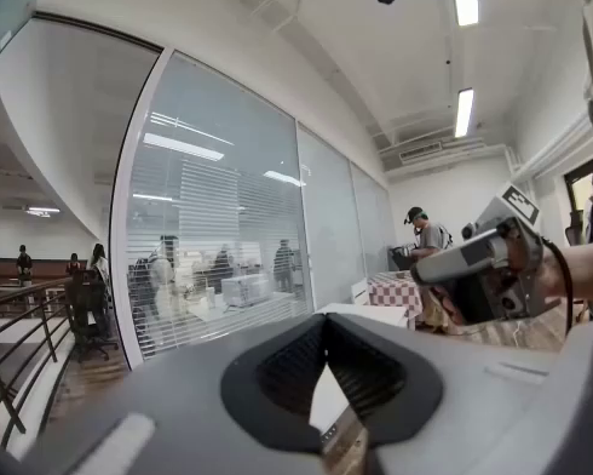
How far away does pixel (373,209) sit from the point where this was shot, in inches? I'd say 105.2 inches.
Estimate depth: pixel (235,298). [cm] 90.8 centimeters, roughly.
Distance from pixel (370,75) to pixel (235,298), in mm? I'd say 2981 millimeters.
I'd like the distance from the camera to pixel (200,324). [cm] Close to 75.0 centimeters.
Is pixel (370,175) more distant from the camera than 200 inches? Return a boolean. False
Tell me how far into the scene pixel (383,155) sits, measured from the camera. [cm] Somewhere near 362.7 centimeters.
